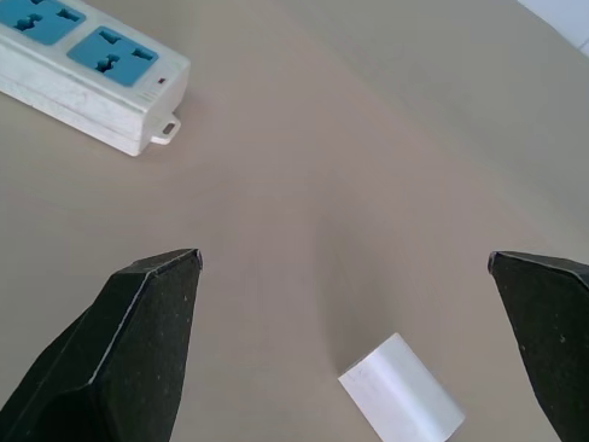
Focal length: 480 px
please estimate depth for the point at column 159, row 184
Measure in millimeters.

226 mm

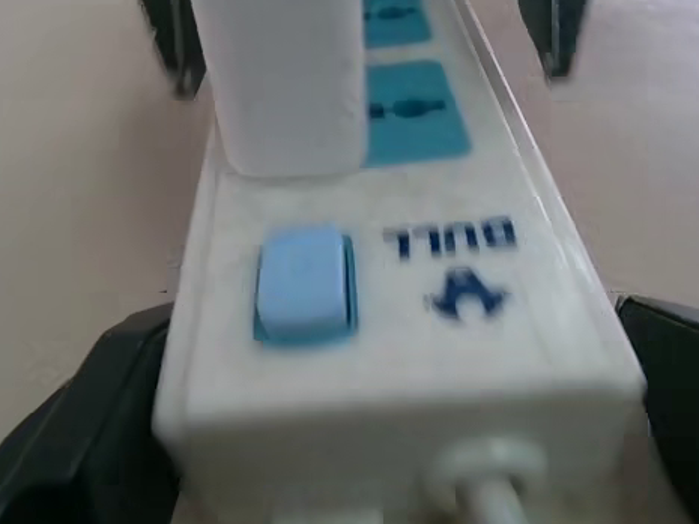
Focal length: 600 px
please estimate depth for the point at column 268, row 57
Measure in millimeters.

86 mm

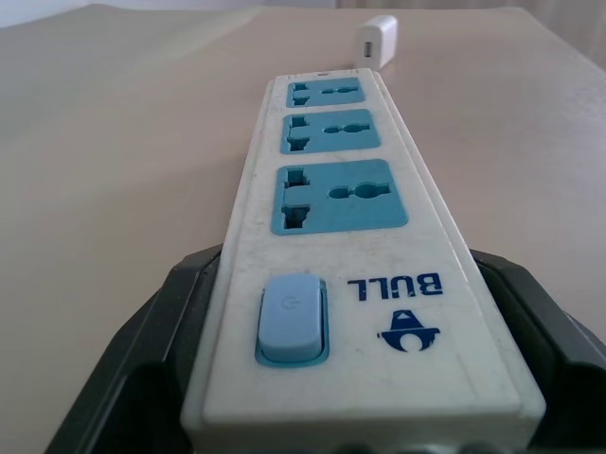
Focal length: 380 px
please estimate depth for the point at column 329, row 220
Measure in millimeters.

91 mm

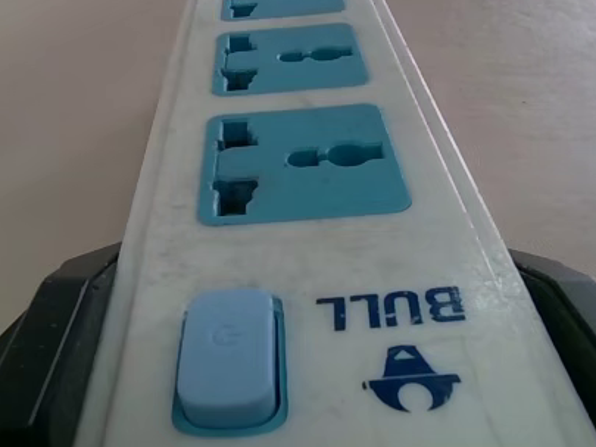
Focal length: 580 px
please estimate depth for the point at column 105, row 299
Measure in millimeters.

76 mm

